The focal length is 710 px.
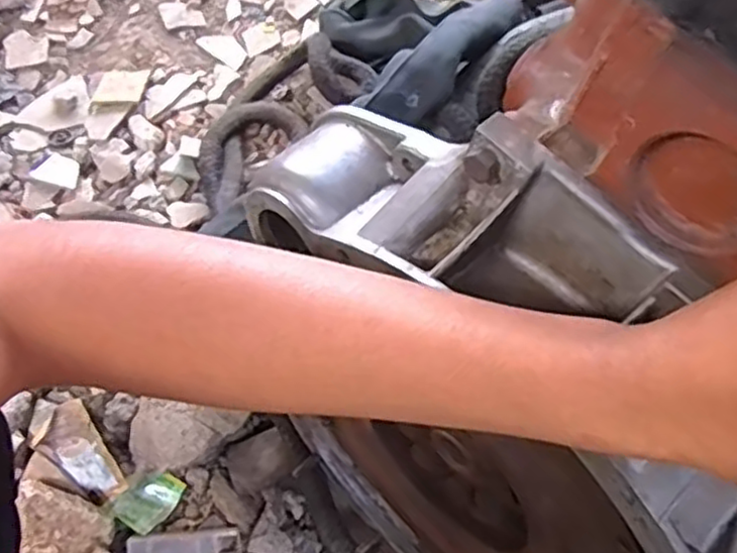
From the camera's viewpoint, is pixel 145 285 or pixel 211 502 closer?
pixel 145 285

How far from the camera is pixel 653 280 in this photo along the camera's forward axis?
11.95 inches

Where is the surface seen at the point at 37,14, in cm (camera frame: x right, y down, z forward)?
(-42.3, -33.5, 87.8)

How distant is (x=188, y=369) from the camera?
26.9 centimetres

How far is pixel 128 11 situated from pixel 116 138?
19.8cm

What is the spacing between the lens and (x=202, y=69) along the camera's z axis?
87.5 cm

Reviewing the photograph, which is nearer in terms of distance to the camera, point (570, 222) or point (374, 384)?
point (374, 384)

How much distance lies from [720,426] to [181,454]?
20.09 inches

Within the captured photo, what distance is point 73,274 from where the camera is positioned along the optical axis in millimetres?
254

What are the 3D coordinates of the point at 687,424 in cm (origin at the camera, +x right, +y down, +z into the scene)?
(10.0, 4.7, 23.2)

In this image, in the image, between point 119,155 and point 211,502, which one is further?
point 119,155

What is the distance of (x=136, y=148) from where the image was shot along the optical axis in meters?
0.810

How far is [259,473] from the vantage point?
650 millimetres

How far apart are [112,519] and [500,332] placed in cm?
50.6

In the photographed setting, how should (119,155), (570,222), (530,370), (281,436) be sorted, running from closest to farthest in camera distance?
1. (530,370)
2. (570,222)
3. (281,436)
4. (119,155)

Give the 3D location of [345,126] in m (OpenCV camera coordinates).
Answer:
(-0.013, -0.085, 0.400)

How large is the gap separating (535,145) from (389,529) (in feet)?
1.236

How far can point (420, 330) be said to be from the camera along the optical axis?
254 millimetres

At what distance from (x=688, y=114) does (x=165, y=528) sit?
57.0cm

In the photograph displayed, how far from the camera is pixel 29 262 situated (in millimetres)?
256

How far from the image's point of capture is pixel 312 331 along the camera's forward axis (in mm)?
258

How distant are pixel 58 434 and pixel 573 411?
53.3 cm

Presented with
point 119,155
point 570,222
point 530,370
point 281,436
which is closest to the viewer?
point 530,370
